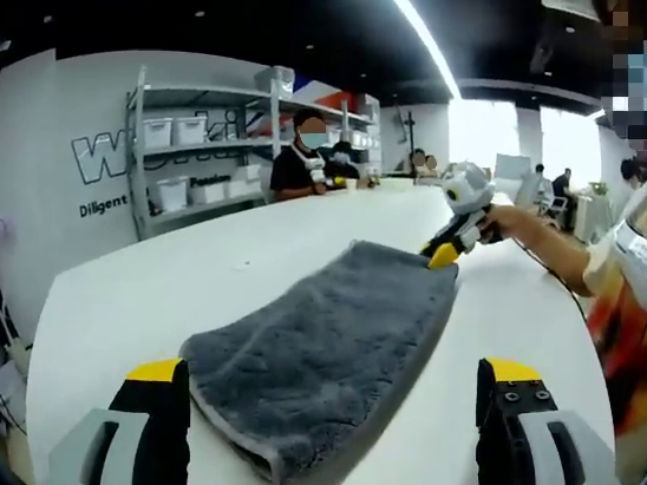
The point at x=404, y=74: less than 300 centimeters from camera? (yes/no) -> No
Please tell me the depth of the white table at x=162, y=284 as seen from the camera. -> 40.2 centimeters
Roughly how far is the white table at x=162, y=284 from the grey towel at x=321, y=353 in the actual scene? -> 37.0 centimeters
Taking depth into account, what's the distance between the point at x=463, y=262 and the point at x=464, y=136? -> 614.3 centimeters
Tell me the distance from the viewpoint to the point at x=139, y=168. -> 146.9 centimeters
